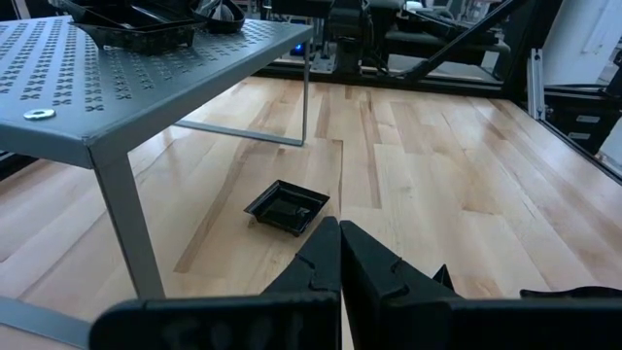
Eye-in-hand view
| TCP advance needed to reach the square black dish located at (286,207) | 195 mm |
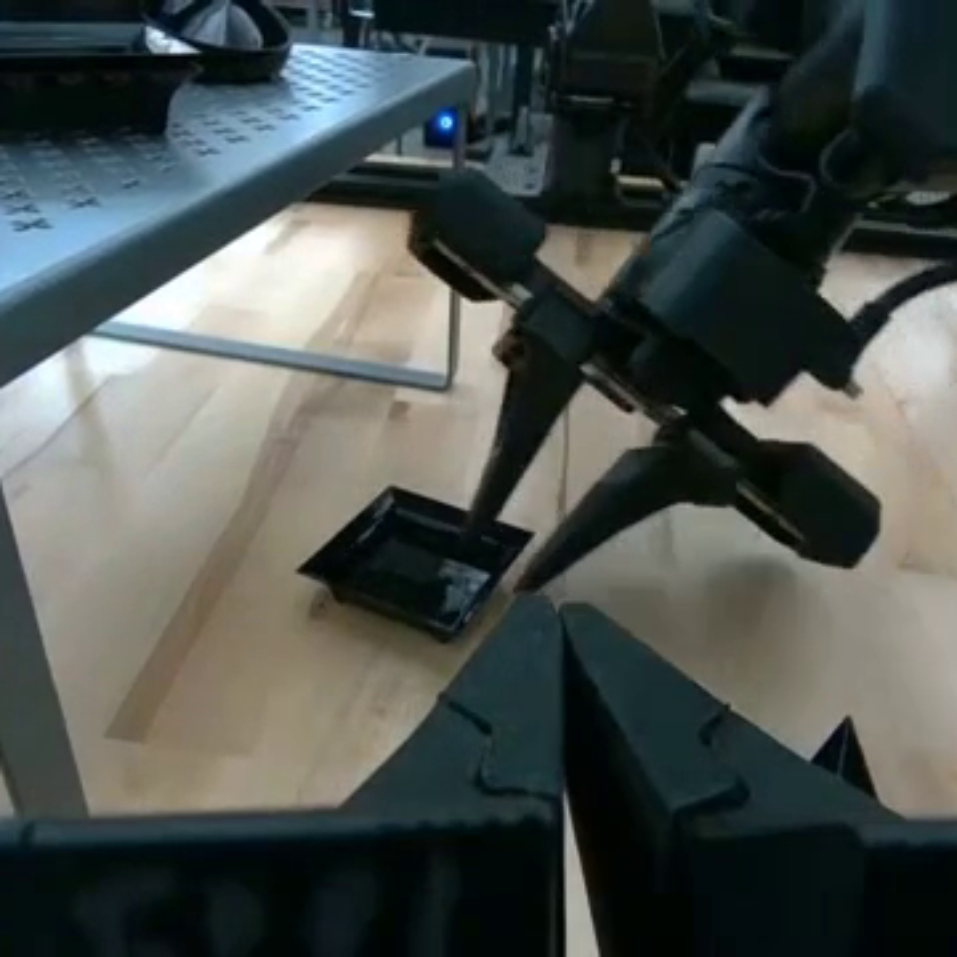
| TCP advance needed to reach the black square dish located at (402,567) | 214 mm |
